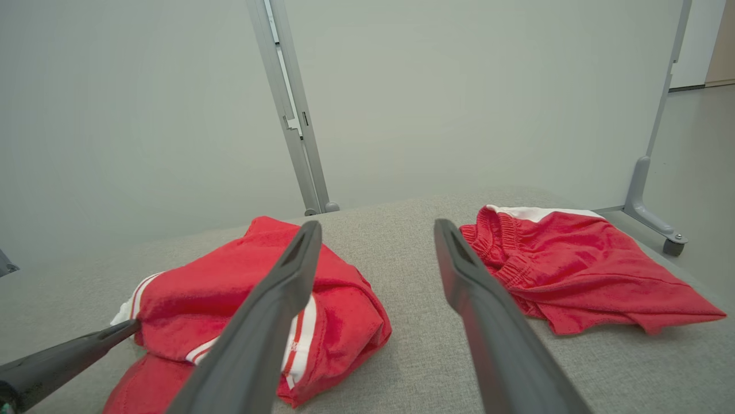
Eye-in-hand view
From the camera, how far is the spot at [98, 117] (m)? About 0.678 metres from the camera.
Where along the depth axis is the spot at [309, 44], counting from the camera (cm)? Depth: 65.1 centimetres.
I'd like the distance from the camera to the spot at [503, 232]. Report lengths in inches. 11.7 inches from the camera.
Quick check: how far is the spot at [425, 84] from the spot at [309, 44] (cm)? ~29.4 centimetres
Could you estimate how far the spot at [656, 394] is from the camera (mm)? Around 176 millimetres.
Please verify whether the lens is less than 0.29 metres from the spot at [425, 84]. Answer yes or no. no
